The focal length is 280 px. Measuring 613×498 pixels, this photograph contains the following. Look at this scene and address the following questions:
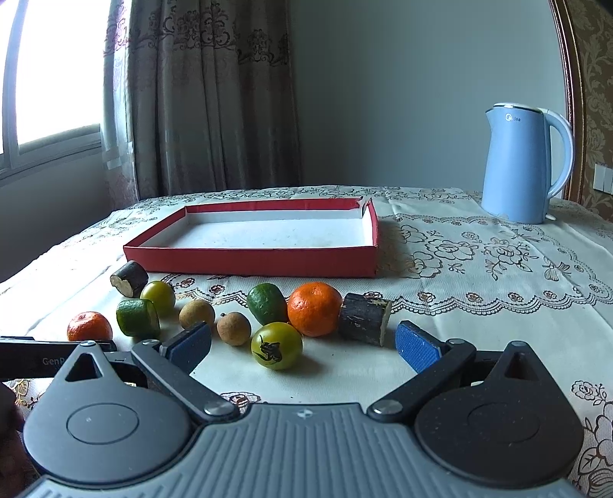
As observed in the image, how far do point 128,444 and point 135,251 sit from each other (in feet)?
1.08

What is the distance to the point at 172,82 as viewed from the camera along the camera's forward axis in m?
0.73

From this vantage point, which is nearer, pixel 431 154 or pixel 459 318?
pixel 459 318

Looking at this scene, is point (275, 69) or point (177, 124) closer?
point (177, 124)

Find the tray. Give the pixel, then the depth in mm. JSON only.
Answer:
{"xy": [252, 261], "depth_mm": 297}

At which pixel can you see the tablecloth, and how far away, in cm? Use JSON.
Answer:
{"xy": [479, 305], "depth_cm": 23.3}

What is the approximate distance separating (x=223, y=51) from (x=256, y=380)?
1117mm

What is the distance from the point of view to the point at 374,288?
27.4 centimetres

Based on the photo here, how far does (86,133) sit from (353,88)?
1.10 metres

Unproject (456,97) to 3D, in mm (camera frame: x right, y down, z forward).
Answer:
(629, -651, 928)

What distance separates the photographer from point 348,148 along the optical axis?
48.78 inches

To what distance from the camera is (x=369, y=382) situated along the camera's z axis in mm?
171

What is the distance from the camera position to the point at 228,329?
203 millimetres

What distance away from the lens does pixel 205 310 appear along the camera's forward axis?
8.77 inches

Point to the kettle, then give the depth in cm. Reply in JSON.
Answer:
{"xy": [521, 161], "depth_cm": 40.0}

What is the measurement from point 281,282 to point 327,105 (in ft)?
3.86

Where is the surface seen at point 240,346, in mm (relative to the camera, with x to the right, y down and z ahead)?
(-49, 70, 211)

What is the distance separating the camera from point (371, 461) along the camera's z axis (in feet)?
0.13

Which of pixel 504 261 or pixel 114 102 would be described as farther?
pixel 114 102

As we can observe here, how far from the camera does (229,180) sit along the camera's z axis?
106.3 centimetres
